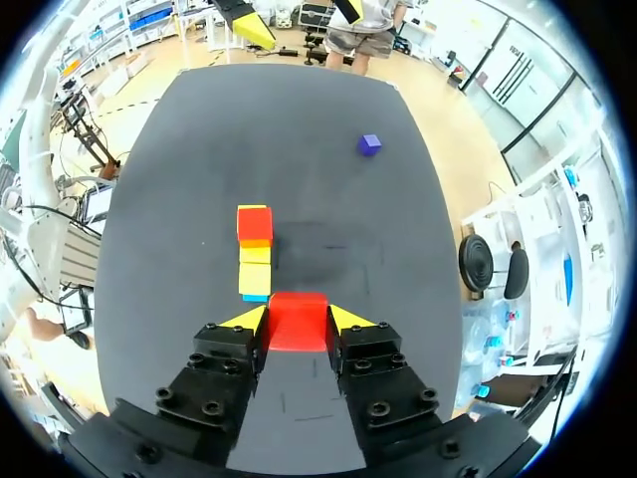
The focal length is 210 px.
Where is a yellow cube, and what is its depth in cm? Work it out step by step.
Location: (255, 279)
Edges: (239, 279), (270, 279)
Span in the image = 270 − 239 = 31 px
Physical span ≈ 3.0 cm
Distance from the camera = focal length × physical span / span in the image = 210 × 3.0 / 31 = 20.3 cm
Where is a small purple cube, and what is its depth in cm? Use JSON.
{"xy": [370, 144], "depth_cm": 35.5}
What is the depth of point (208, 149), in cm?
33.2
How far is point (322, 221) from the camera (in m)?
0.321
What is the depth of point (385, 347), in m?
0.066
